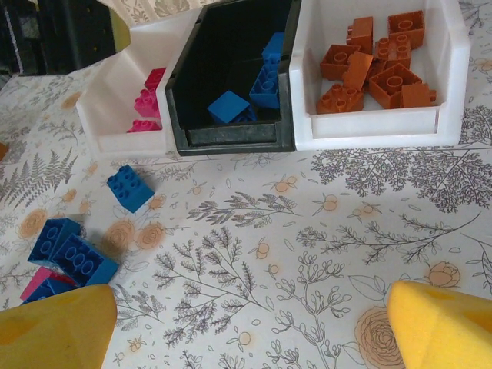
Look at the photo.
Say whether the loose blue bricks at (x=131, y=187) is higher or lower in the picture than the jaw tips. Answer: higher
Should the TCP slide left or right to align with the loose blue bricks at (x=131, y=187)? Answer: left
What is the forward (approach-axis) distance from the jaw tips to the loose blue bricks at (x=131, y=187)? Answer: 8.4 inches
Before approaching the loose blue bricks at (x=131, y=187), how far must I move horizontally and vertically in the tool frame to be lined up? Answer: left 4.8 inches and down 2.5 inches
